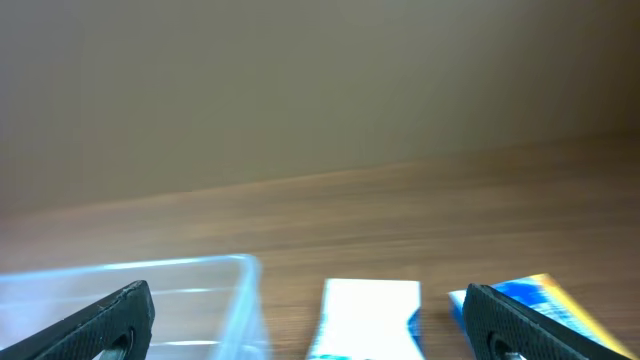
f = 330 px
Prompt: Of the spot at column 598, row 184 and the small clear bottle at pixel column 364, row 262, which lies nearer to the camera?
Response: I don't see a small clear bottle.

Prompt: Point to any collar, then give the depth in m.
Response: I don't see any collar in this image.

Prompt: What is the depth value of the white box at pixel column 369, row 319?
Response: about 0.269 m

